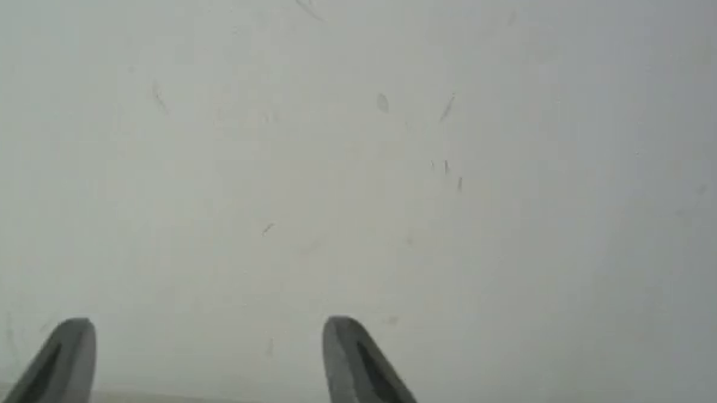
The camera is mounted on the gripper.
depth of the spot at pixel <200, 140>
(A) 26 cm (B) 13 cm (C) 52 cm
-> C
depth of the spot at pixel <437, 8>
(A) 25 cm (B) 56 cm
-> B
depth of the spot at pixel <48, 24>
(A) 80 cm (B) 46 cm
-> B
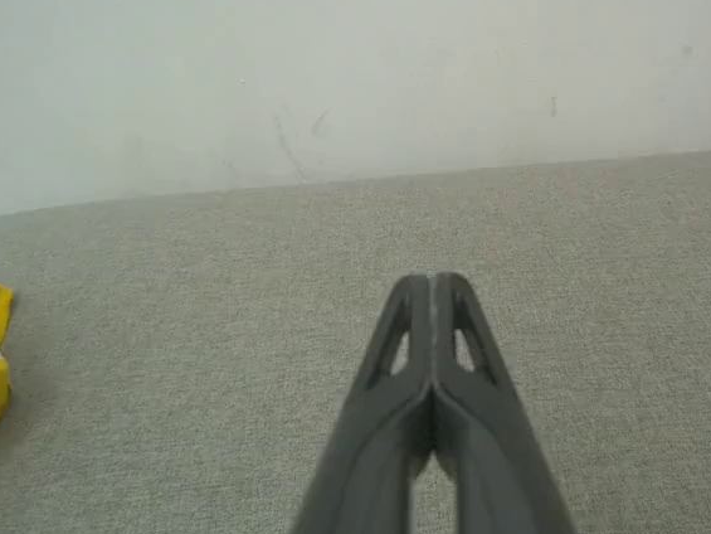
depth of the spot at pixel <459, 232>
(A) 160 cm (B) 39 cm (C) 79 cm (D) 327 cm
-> B
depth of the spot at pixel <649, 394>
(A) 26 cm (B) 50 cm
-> A
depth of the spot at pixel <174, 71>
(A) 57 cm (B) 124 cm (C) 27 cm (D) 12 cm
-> A
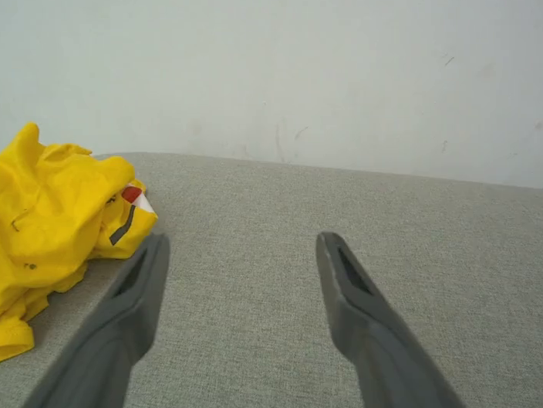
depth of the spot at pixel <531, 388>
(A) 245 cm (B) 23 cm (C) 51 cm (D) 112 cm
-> B
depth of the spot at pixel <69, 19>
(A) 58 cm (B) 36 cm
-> A
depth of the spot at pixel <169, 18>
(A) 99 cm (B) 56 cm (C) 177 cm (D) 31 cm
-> B
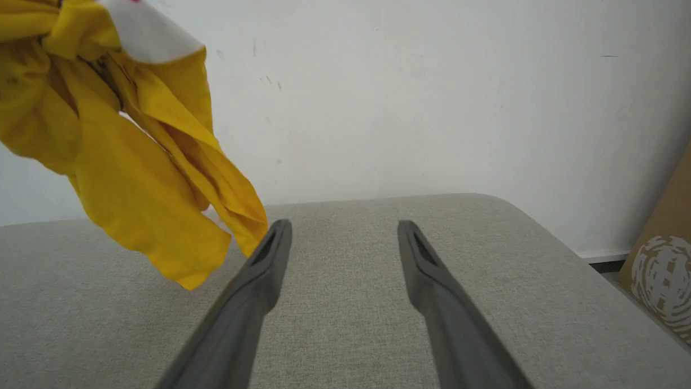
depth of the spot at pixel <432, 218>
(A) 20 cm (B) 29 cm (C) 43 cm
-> C
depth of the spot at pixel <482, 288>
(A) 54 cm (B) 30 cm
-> B
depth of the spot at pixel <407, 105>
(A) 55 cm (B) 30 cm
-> A
